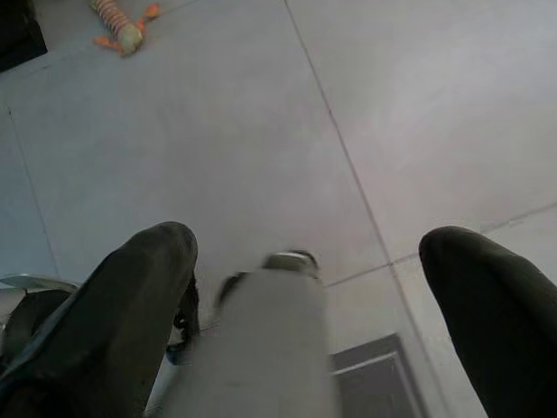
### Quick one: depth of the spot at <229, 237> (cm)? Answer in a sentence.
The range from the camera to the spot at <229, 237> is 63.1 cm.

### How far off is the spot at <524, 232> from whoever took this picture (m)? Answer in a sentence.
The spot at <524, 232> is at a depth of 0.610 m.

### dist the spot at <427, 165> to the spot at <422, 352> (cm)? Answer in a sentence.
A straight line from the spot at <427, 165> to the spot at <422, 352> would be 30.7 cm long.

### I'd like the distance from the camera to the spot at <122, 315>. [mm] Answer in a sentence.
Measured from the camera, the spot at <122, 315> is 61 mm away.

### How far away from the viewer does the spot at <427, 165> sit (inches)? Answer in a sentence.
From the viewpoint of this photo, the spot at <427, 165> is 24.5 in away.

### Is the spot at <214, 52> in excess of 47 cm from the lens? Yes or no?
yes

